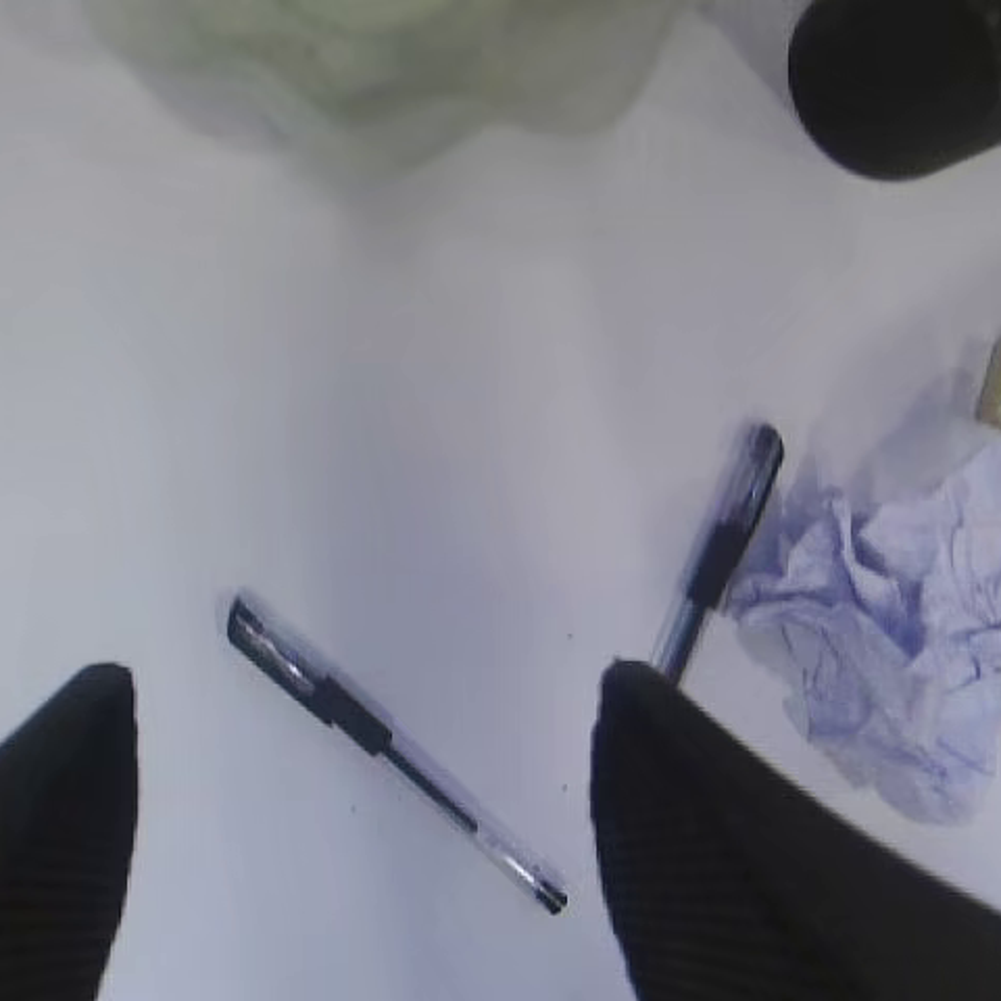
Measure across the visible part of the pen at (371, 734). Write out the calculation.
Physical size: about 14.8 cm
Edge pixels: (230, 616), (566, 897)
Size in pixels = sqrt((566 - 230)^2 + (897 - 616)^2) = 438 px
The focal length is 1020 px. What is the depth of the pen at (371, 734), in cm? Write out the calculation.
Depth = focal length * physical size / size in pixels = 1020 * 14.8 / 438 = 34.5 cm
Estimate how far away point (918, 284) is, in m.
0.375
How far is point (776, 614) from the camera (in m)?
0.346
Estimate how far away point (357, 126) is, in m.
0.342
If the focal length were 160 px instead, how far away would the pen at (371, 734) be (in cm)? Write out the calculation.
Depth = focal length * physical size / size in pixels = 160 * 14.8 / 438 = 5.4 cm
